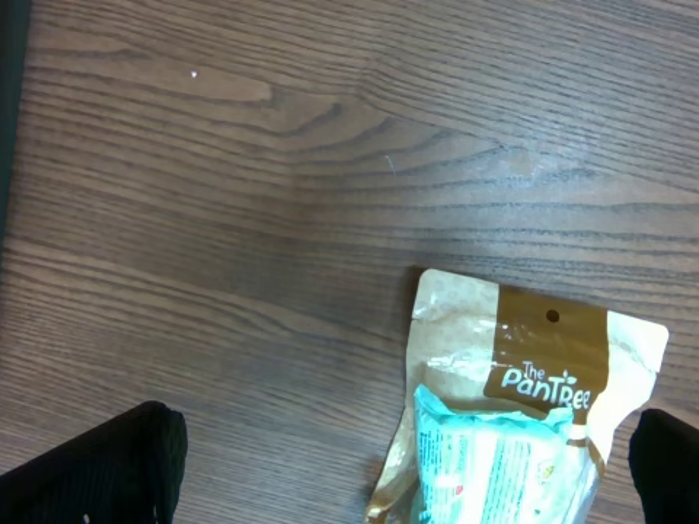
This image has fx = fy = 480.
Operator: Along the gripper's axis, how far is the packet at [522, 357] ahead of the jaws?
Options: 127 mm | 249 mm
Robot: 127 mm
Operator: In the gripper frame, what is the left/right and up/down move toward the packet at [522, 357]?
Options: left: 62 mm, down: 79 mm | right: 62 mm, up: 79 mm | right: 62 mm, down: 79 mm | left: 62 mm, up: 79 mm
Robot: right: 62 mm, down: 79 mm
